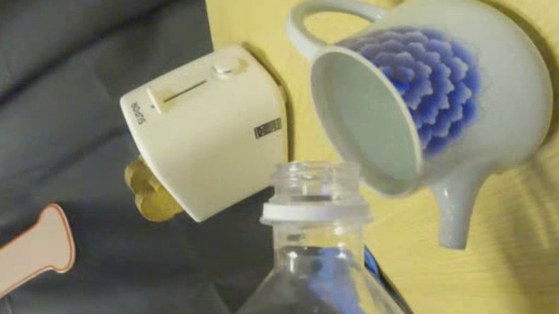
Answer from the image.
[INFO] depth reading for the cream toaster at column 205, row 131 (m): 0.333
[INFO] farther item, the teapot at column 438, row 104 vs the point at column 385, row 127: point at column 385, row 127
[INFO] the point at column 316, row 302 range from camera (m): 0.087
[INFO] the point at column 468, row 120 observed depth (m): 0.100
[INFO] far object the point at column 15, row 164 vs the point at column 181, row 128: point at column 15, row 164
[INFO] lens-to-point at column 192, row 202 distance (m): 0.405
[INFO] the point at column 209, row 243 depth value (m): 0.516
